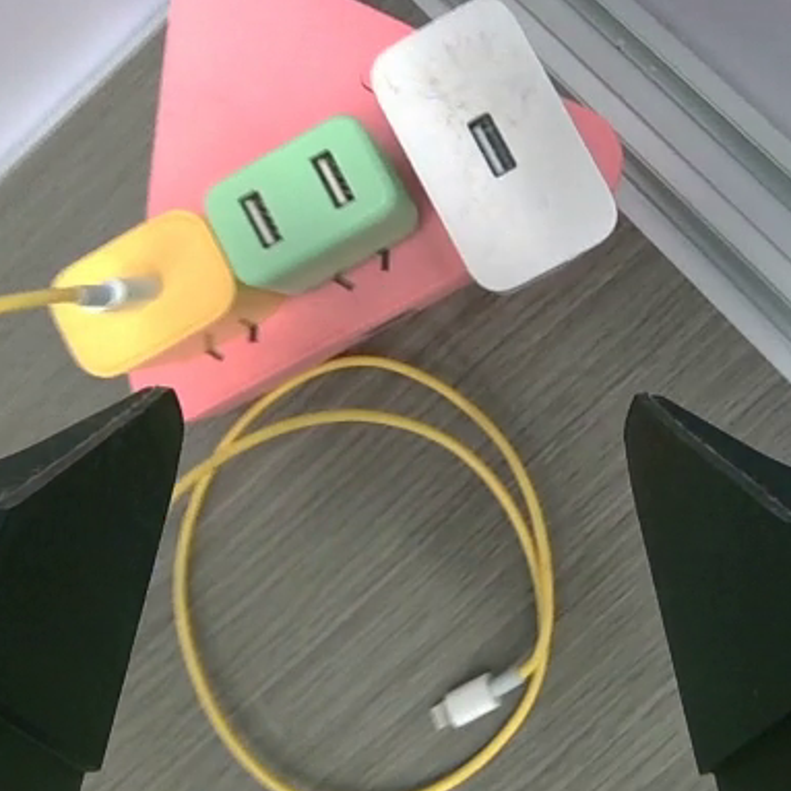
**real length of the white plug seen at column 496, row 151? Report lengths in inches. Return JSON.**
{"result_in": 2.1}

**Quick check: the white plug seen at column 496, row 151 wider than 3 inches? Return JSON.**
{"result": false}

**Looking at this photo, what's the depth of the white plug seen at column 496, row 151? Report lengths in inches. Return JSON.**
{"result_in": 6.2}

**Tell me the distance from the viewpoint to the small green plug seen at column 321, row 203. Report lengths in inches. Return JSON.**
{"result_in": 6.8}

